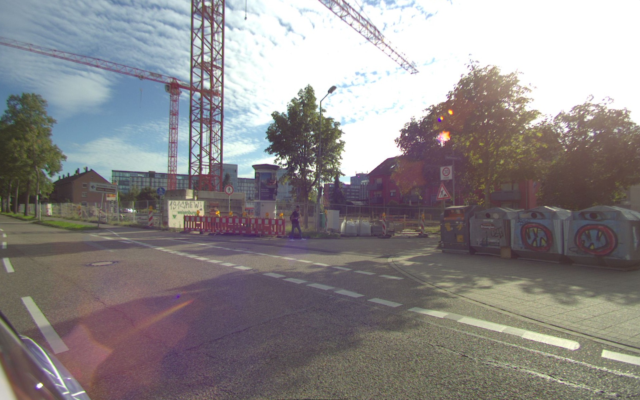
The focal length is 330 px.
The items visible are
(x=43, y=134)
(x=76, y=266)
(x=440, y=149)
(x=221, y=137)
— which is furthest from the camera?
(x=43, y=134)

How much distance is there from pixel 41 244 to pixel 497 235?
54.1ft

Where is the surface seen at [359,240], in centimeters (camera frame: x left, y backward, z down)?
(-238, -1768, 216)

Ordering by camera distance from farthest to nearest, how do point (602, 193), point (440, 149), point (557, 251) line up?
1. point (440, 149)
2. point (602, 193)
3. point (557, 251)

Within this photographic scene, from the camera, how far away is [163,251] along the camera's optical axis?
1058 centimetres

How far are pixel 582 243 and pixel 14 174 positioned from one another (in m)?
55.5

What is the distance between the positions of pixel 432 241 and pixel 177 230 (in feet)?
50.7

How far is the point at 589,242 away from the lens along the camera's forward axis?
884 cm

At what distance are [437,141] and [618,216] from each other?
56.9ft

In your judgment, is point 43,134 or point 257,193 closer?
point 257,193

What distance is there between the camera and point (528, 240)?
1028cm

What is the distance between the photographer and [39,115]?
1839 inches

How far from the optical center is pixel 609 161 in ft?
53.5

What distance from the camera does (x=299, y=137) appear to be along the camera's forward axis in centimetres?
1946

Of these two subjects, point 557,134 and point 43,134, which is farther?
point 43,134

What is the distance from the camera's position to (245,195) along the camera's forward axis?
2849 centimetres

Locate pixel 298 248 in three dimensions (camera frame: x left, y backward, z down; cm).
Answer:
(65, -1269, 183)

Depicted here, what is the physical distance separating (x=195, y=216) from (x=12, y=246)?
28.9ft

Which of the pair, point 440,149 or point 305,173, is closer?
point 305,173

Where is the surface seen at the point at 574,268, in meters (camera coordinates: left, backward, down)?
(-6.55, -8.41, 1.71)

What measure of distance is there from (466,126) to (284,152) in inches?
397

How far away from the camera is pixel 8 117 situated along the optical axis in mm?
44542

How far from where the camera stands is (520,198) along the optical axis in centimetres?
4678
